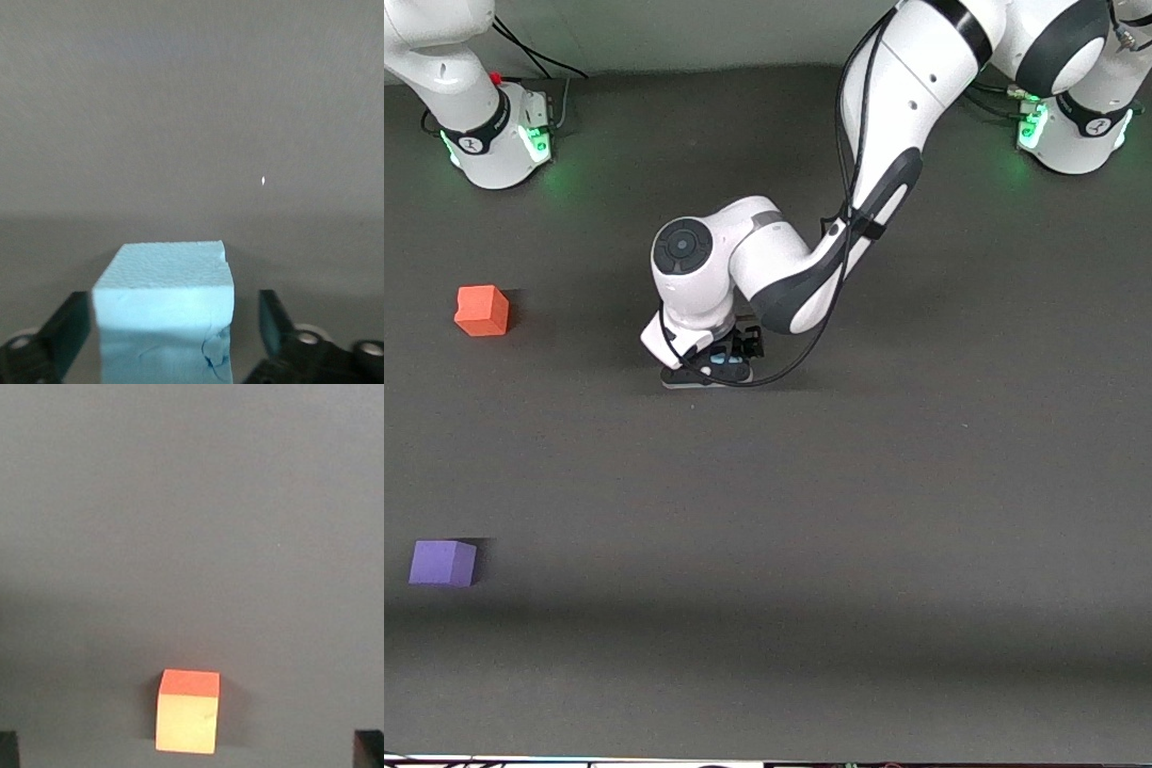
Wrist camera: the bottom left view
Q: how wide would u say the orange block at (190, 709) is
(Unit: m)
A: approx. 0.062 m
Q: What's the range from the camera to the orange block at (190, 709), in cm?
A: approx. 57.1 cm
